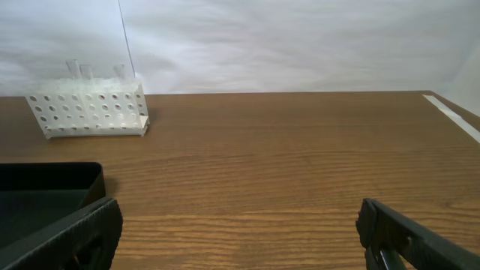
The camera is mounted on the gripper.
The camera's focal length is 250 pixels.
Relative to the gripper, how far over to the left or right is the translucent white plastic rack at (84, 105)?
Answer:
Left by 28.7 cm
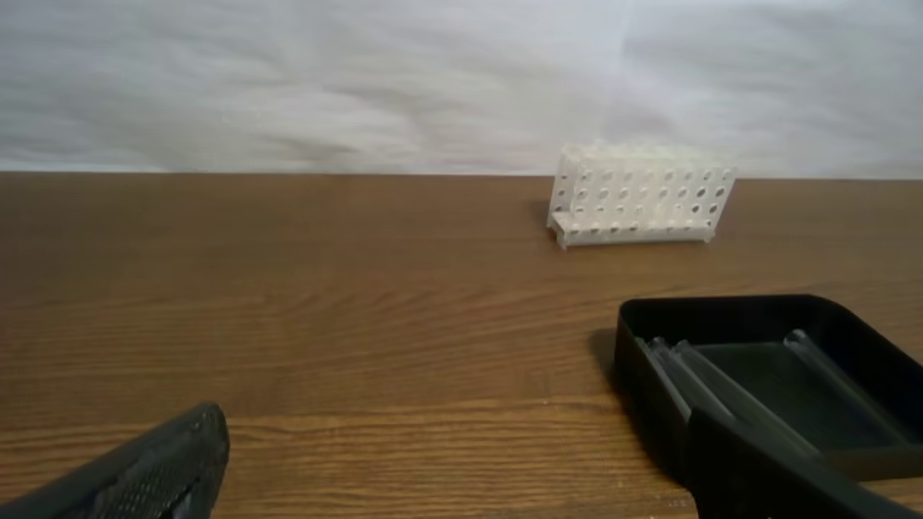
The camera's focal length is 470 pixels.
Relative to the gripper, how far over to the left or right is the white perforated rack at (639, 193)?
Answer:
Right by 17.3 cm
